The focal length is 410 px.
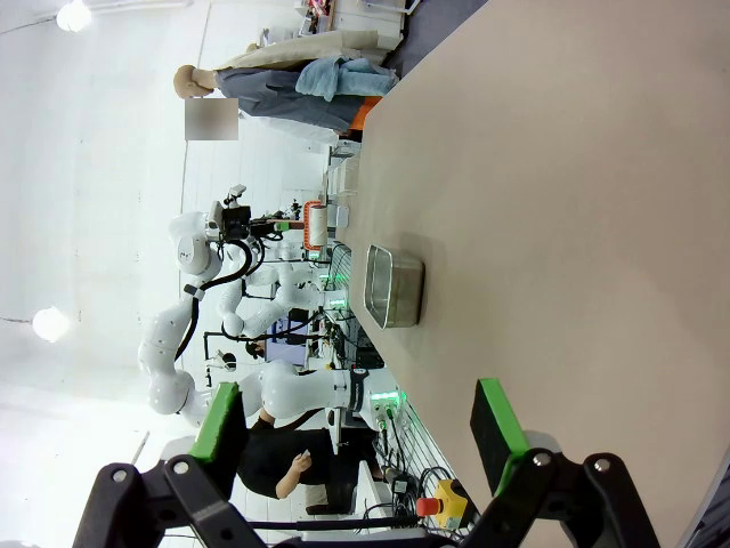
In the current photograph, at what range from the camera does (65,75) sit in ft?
12.16

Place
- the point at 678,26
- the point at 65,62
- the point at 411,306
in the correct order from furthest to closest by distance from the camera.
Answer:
1. the point at 65,62
2. the point at 411,306
3. the point at 678,26

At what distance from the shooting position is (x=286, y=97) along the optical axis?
166.3 cm

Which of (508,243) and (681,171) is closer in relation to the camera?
(681,171)

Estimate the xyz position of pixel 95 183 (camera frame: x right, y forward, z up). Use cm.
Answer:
(-324.0, 409.1, 116.4)

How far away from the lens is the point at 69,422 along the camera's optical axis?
3112mm

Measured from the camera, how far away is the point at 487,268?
1.457 ft

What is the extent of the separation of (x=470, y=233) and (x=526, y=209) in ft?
0.39

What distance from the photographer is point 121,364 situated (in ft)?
14.84

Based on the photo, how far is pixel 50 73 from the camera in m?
3.63

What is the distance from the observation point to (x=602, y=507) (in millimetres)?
76

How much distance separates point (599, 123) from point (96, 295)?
5.35 m

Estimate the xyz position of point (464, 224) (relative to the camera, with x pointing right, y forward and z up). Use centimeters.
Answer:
(12.3, 50.8, 7.1)

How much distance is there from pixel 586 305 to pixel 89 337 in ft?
18.04

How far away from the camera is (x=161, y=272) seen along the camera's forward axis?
454.3 centimetres

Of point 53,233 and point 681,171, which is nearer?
point 681,171

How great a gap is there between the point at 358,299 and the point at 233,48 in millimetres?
4620

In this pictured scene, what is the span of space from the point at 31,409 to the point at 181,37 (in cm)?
460.3

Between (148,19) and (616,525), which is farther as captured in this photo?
(148,19)

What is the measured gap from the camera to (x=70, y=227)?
407.0 cm

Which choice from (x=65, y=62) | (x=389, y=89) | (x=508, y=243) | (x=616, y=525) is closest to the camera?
(x=616, y=525)

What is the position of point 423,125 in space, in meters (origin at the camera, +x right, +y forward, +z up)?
(0.097, 0.673, 0.268)

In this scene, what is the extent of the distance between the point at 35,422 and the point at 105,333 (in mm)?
1654
